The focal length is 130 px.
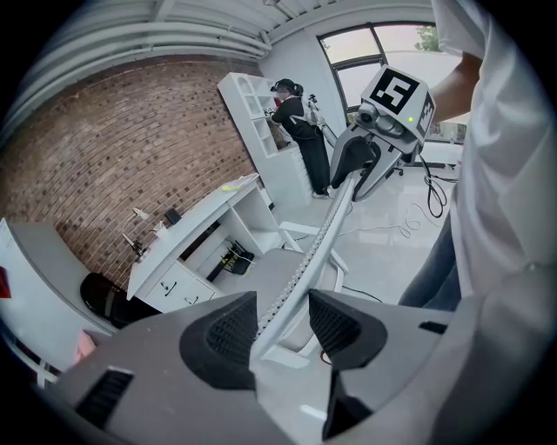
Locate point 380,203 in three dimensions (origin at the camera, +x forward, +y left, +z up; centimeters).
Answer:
(124.7, -112.6, 21.9)

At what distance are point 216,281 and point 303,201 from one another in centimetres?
144.7

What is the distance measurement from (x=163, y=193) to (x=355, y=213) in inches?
74.89

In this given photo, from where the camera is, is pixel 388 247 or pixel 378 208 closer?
pixel 388 247

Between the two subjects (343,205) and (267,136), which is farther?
(267,136)

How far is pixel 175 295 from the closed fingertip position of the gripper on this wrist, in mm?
908

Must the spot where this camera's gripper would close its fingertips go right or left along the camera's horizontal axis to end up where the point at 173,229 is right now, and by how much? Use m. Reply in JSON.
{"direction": "left", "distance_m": 0.839}

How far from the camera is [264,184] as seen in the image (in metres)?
1.879

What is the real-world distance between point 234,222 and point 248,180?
379mm

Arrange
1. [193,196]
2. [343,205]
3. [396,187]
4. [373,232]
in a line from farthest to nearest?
[396,187]
[193,196]
[373,232]
[343,205]

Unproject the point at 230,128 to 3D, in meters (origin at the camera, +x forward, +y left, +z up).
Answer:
(1.365, 0.623, 1.192)

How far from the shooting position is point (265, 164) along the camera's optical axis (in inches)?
63.08

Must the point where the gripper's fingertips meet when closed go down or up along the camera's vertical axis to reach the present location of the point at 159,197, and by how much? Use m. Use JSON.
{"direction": "up", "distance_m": 0.280}

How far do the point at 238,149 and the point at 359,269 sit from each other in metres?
1.840

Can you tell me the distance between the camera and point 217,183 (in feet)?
4.457

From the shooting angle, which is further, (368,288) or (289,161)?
(289,161)

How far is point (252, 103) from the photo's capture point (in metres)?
1.247

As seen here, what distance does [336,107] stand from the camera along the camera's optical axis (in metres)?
1.666

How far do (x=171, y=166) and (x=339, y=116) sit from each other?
2532 millimetres

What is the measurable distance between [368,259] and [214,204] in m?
1.225

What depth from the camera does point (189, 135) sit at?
1.018 meters

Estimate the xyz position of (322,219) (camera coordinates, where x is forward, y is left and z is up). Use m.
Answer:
(1.441, -0.480, 0.043)

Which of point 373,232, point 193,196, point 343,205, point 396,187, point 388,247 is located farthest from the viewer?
point 396,187

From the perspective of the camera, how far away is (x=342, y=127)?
1.855m

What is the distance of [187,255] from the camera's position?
1079 millimetres

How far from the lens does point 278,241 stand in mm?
1396

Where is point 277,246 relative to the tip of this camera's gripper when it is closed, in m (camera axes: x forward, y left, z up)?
(1.258, 0.038, -0.192)
